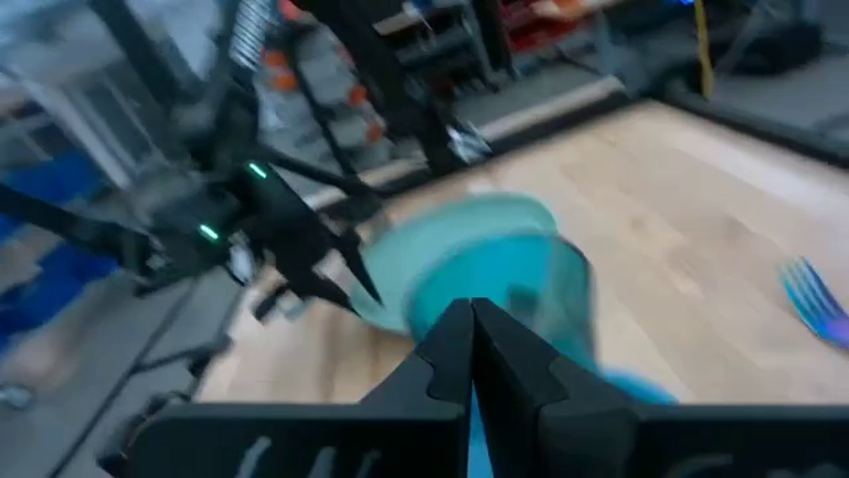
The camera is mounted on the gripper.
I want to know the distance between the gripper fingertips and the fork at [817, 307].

~32.6 cm

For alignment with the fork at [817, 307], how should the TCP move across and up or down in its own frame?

26.3 cm to the right, 9.3 cm down

